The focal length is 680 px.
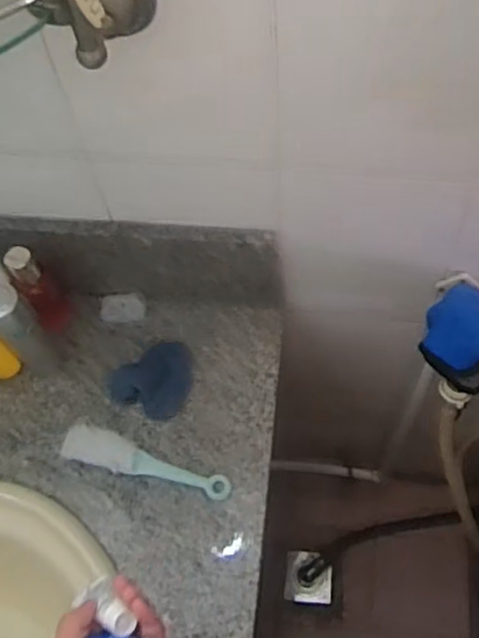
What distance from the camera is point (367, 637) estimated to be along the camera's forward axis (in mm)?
1494

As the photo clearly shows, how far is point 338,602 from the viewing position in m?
1.510

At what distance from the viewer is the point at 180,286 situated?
0.897 m

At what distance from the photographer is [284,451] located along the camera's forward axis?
55.42 inches

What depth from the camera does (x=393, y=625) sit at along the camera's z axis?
1488 millimetres

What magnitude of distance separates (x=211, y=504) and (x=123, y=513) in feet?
0.332

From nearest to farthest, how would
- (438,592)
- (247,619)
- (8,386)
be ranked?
(247,619) < (8,386) < (438,592)

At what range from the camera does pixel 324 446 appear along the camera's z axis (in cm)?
140.8

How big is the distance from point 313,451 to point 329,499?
16.5 cm

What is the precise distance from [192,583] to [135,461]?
0.153 m

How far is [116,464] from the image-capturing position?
2.704ft

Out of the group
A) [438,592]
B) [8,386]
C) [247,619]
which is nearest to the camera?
[247,619]

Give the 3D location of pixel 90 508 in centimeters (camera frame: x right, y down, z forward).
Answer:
(-17.3, 22.0, 81.8)

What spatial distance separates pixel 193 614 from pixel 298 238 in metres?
0.426

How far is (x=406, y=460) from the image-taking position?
56.66 inches

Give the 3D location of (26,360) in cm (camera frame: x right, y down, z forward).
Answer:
(-27.7, 5.4, 90.7)

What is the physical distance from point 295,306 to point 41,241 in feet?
1.086

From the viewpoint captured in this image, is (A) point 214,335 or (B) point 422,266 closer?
(B) point 422,266

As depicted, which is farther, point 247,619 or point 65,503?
point 65,503

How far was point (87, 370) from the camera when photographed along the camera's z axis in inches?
35.60

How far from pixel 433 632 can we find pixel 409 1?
1.350 metres

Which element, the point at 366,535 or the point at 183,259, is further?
the point at 366,535

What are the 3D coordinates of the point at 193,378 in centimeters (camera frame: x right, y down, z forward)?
(-5.8, 7.5, 88.1)
